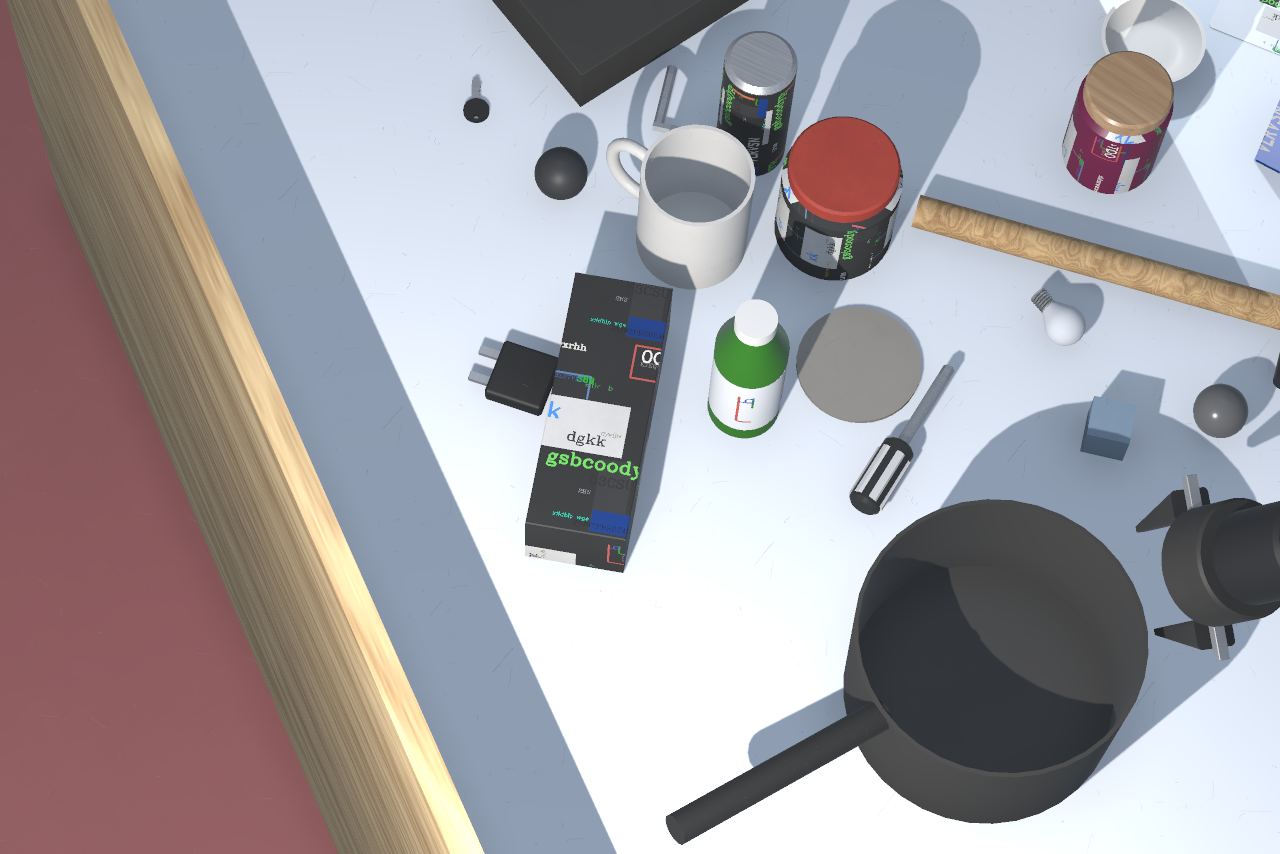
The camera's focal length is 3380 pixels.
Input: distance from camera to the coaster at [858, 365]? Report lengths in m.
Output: 2.49 m.
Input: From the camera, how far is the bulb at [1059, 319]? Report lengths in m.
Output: 2.48 m.
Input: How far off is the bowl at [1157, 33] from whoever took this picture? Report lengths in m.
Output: 2.61 m.
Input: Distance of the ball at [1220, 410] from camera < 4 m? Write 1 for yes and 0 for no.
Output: 1
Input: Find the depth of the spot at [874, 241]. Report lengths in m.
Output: 2.47 m.
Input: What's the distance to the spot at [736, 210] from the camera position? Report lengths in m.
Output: 2.42 m.
